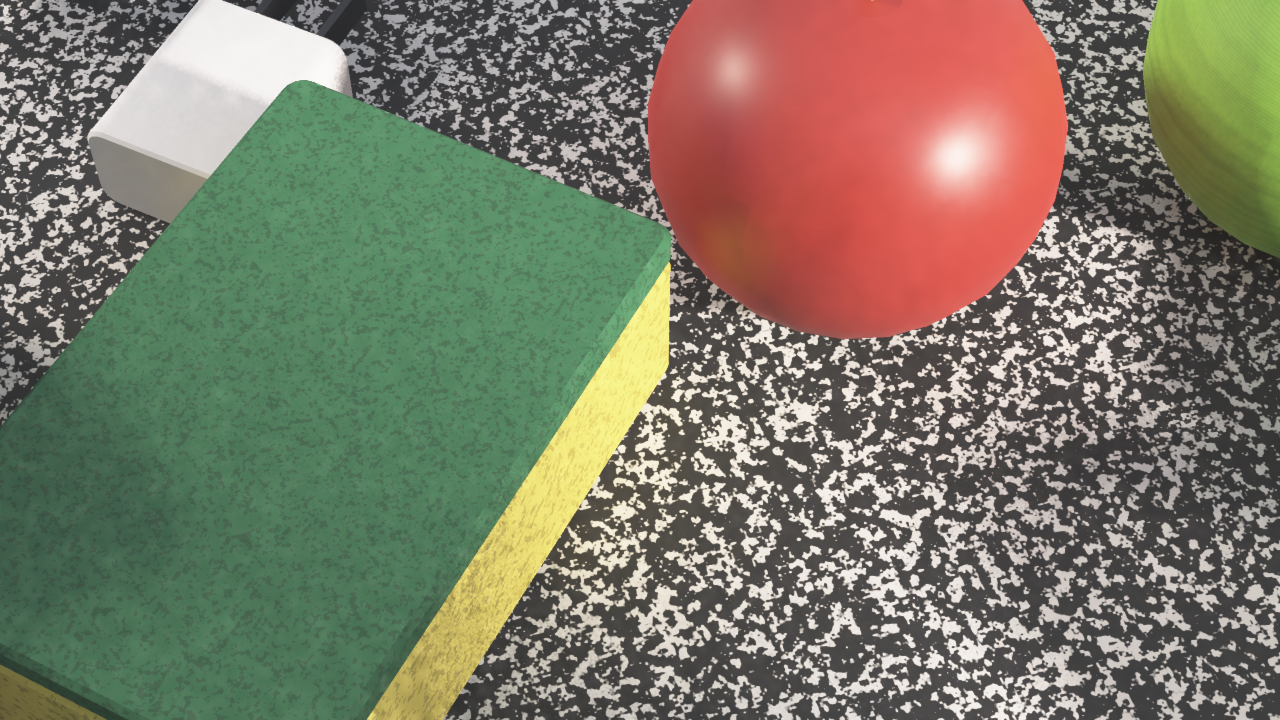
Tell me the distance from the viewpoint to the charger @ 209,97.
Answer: Roughly 14.8 inches.
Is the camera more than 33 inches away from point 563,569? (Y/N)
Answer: N.
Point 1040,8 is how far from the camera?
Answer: Roughly 16.3 inches.
